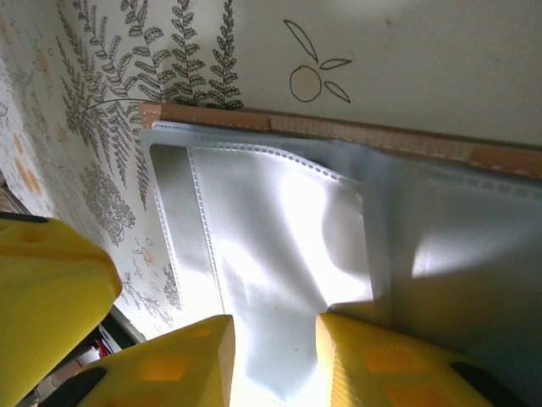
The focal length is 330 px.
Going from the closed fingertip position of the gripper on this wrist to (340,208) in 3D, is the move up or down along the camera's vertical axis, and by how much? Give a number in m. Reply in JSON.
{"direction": "up", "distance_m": 0.035}

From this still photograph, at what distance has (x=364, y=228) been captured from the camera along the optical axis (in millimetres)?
71

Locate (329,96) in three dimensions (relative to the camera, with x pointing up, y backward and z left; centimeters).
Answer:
(2.3, -7.0, -1.2)

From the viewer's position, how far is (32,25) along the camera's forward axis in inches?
6.70

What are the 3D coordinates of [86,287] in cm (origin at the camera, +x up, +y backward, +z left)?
(-2.3, -9.1, 5.2)

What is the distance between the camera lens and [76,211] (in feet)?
0.832

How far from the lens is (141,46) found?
110mm

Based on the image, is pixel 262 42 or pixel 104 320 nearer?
pixel 262 42

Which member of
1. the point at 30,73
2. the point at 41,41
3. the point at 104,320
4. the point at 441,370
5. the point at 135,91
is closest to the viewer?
the point at 441,370

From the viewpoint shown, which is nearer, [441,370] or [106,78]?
[441,370]

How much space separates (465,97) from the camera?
2.10 inches

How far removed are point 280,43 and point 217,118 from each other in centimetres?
2.9

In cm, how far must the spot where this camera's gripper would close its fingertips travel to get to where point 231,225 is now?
3.3

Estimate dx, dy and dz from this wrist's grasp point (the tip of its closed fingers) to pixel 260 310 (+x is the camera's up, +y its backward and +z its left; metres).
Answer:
(0.000, -0.017, 0.006)

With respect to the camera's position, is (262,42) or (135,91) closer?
(262,42)

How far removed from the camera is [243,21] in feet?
0.256

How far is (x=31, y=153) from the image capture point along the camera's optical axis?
0.283 meters

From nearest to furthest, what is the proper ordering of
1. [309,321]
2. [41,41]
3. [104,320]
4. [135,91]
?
[309,321]
[135,91]
[41,41]
[104,320]

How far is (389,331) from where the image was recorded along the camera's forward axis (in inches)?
3.01

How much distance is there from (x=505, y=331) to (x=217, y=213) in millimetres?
76

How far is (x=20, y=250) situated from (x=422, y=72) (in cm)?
11.1

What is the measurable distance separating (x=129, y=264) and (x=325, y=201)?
176 millimetres

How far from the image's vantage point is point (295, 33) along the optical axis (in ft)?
0.230

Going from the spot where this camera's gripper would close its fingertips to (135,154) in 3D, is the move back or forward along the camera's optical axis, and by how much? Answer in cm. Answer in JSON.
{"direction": "forward", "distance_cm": 5.1}

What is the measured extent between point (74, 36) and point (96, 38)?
0.91 inches

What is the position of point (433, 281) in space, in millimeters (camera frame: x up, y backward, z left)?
(-16, -68, -33)

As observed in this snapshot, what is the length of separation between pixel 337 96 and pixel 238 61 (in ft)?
0.099
